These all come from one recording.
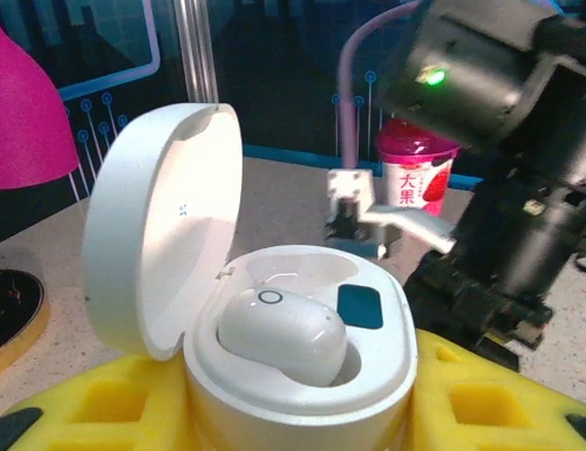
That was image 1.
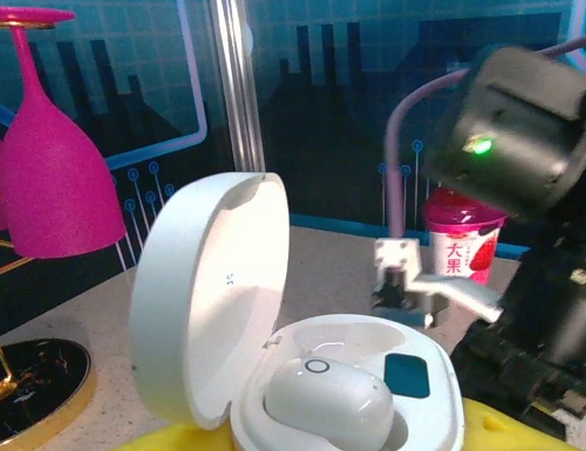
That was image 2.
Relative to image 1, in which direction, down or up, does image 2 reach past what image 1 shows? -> Up.
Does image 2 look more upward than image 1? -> Yes.
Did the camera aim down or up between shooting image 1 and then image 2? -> Up.
